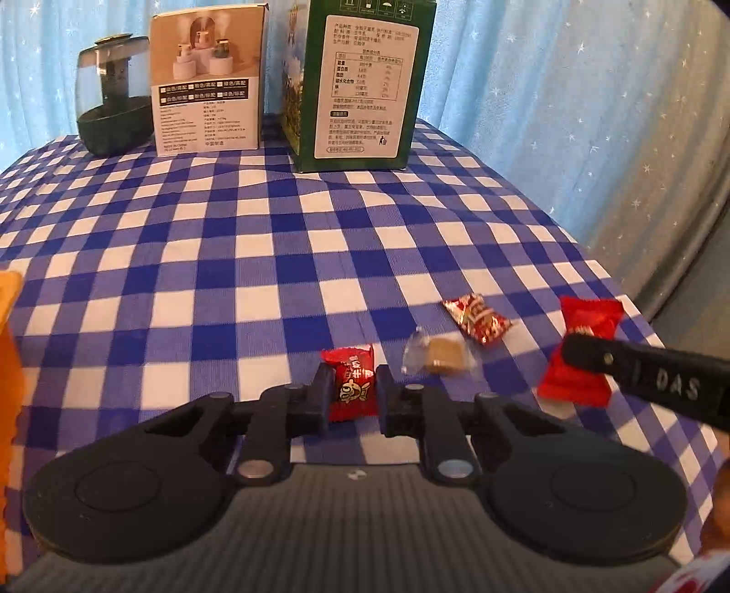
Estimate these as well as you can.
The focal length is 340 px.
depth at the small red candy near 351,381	0.14 metres
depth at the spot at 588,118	0.56 metres
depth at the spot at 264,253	0.24 metres
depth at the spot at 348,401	0.14 metres
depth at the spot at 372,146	0.34 metres
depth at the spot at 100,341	0.17 metres
